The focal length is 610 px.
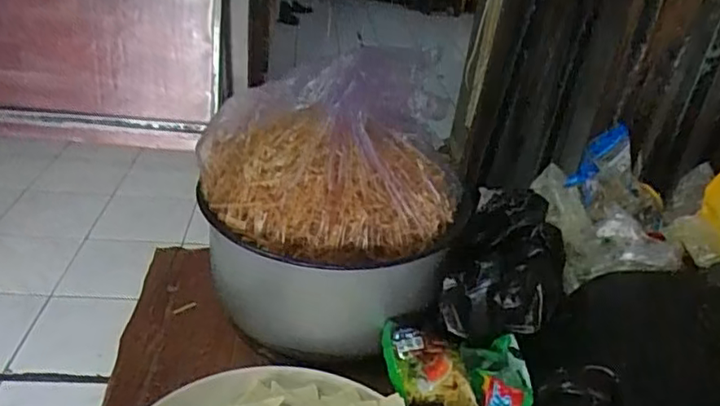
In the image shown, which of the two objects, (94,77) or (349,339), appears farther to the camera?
(94,77)

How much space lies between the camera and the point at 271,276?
0.451 metres

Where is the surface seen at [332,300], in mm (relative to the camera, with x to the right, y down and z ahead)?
(-20, 71, 449)

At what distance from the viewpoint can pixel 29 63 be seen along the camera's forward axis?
2300 mm

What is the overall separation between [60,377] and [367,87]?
4.097 ft

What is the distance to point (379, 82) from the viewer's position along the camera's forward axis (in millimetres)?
508

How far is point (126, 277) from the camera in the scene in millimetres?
1755

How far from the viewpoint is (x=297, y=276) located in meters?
0.435

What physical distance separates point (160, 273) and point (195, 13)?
1.760 meters

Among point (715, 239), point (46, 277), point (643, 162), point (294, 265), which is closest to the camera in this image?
point (294, 265)

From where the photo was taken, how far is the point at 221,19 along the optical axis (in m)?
2.070

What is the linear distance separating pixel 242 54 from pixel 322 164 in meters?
1.770

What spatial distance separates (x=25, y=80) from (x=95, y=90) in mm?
281

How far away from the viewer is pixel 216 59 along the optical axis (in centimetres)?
220.7

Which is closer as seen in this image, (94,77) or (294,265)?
(294,265)

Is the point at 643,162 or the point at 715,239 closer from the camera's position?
the point at 715,239

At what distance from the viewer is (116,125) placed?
233.1 centimetres

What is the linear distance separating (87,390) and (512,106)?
4.469 feet

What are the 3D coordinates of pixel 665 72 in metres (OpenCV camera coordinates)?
(0.457, -0.195, 0.914)

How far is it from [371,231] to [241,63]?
1.807m

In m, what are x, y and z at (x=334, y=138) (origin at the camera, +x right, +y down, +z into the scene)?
(-0.019, -0.049, 0.462)

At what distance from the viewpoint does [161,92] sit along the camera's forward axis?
2334 mm

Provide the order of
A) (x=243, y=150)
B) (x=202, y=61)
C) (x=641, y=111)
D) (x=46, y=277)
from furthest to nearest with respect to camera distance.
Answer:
(x=202, y=61)
(x=46, y=277)
(x=641, y=111)
(x=243, y=150)
